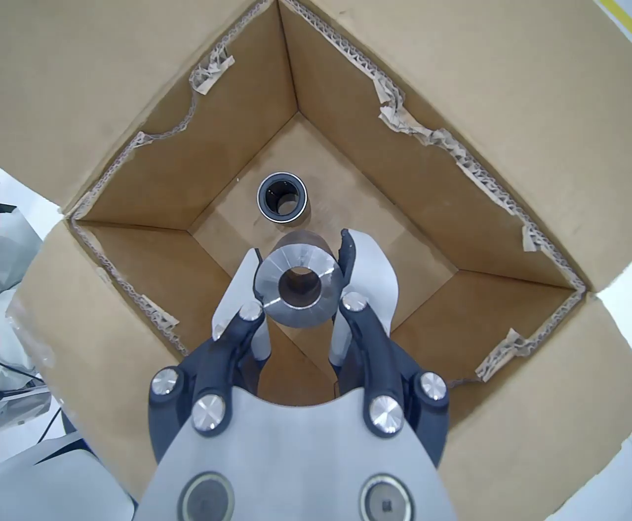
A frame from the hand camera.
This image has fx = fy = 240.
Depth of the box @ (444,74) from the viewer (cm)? 13.5 centimetres
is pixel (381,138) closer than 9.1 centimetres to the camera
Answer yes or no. No
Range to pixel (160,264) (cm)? 21.3 centimetres
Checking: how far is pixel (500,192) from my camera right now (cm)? 14.2 centimetres
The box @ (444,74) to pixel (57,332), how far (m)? 0.323 metres
